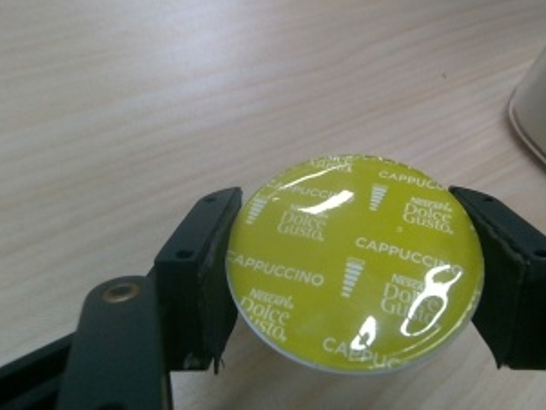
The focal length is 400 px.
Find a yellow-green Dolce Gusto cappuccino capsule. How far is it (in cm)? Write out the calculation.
Location: (356, 256)
Opposite edges: (227, 264), (481, 264)
Apparent size = 481 - 227 = 254 px
Physical size ≈ 5.1 cm
Depth = focal length × physical size / apparent size = 400 × 5.1 / 254 = 8.0 cm
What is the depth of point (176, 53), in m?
0.19
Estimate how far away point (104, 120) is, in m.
0.16
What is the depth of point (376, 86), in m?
0.20
